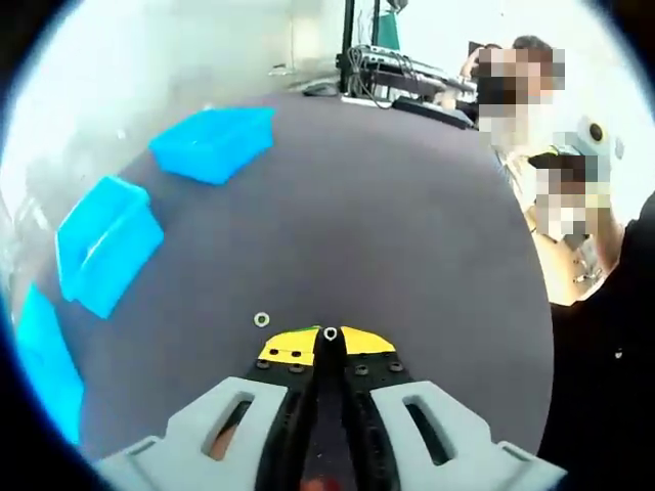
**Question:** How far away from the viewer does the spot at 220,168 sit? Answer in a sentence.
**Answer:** From where the picture was taken, the spot at 220,168 is about 20.5 centimeters away.

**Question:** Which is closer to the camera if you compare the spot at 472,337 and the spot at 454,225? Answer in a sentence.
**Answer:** Of the spot at 454,225 and the spot at 472,337, the one nearer the lens is the spot at 472,337.

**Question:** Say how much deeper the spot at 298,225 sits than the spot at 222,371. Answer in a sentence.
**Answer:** In this image, the spot at 298,225 is behind the spot at 222,371 by roughly 8.1 centimeters.

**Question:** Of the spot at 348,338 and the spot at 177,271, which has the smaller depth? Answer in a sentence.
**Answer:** Between the spot at 177,271 and the spot at 348,338, the nearer to the camera turns out to be the spot at 348,338.

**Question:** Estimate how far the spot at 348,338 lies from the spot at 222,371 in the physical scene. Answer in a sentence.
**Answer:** distance from the spot at 222,371 to the spot at 348,338 is roughly 8.3 centimeters

